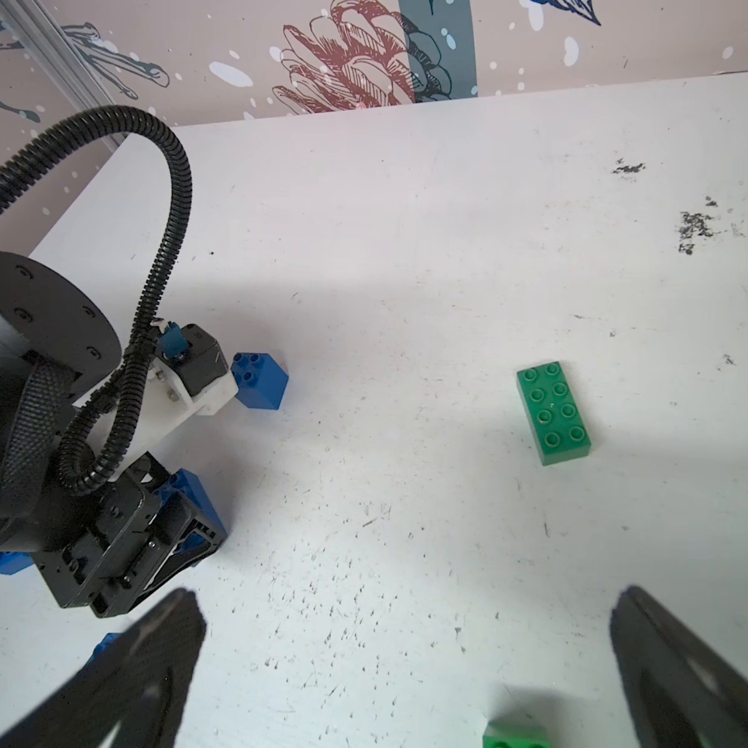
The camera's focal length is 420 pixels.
After a 71 millimeters push forward along its pointing axis, is the end effector still shy of the green oblong studded brick located at (556, 427)?

yes

Looking at the image, is the small blue brick located at (262, 380) situated on the gripper's left or right?

left

Please report the left/right offset of the green oblong studded brick located at (556, 427) from the gripper.

right by 100 millimeters

If the end effector travels 400 millimeters straight along where it's pointed, does it stop short of the small blue brick located at (262, 380)?

no

